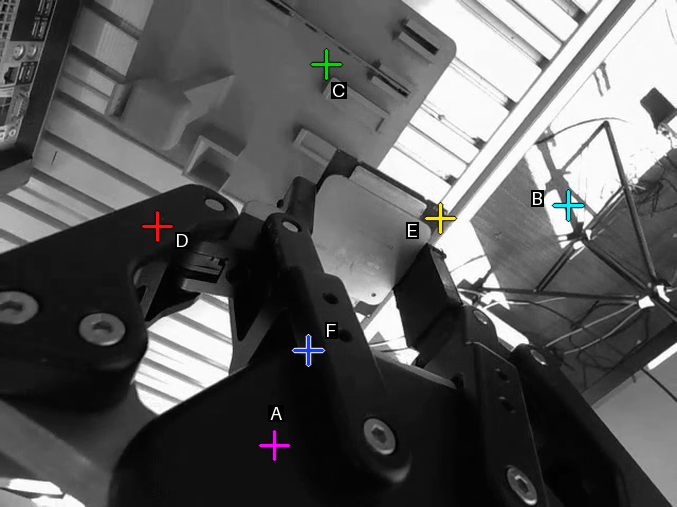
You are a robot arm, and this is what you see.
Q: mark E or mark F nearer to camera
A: mark F
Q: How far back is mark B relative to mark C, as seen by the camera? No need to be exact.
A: 95cm
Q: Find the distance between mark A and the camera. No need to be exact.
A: 6cm
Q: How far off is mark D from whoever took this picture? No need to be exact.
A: 9cm
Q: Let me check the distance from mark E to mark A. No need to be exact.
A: 10cm
